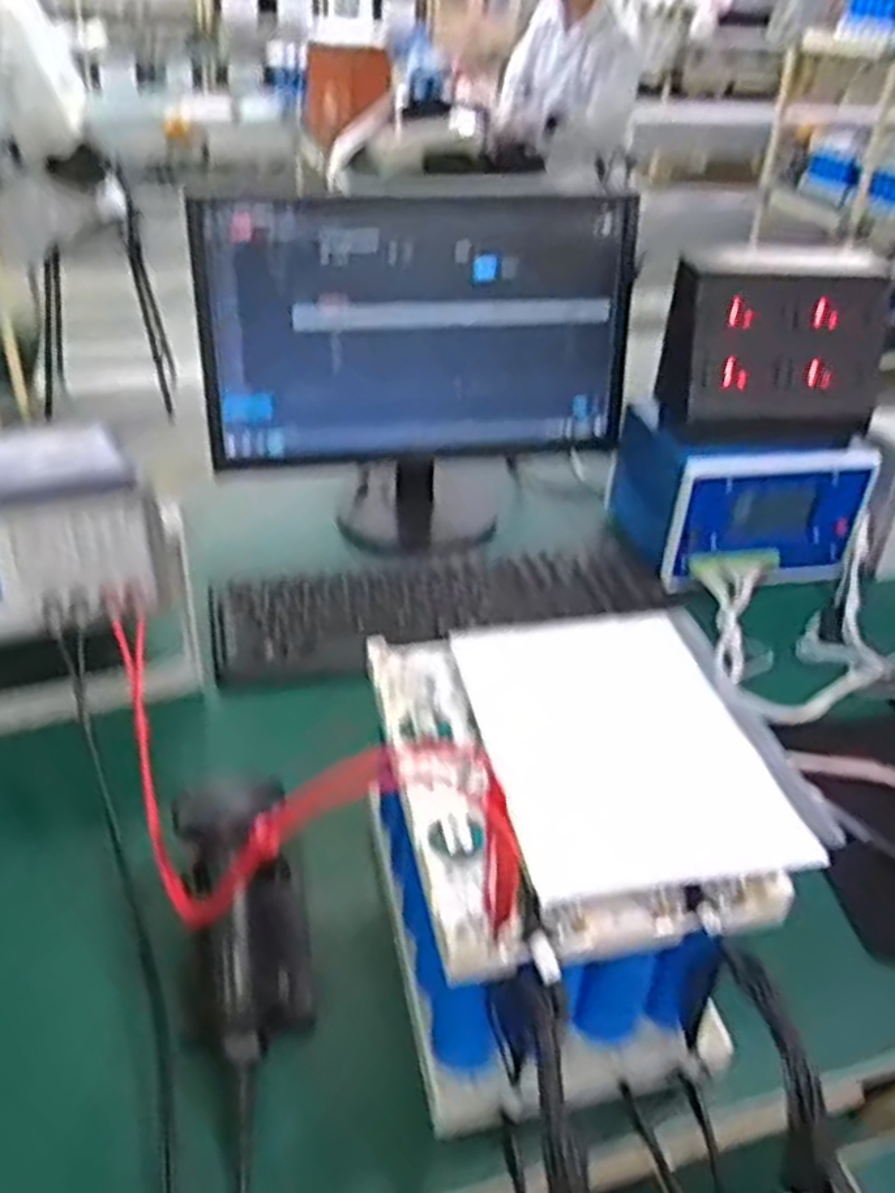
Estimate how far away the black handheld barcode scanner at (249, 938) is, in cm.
56.3
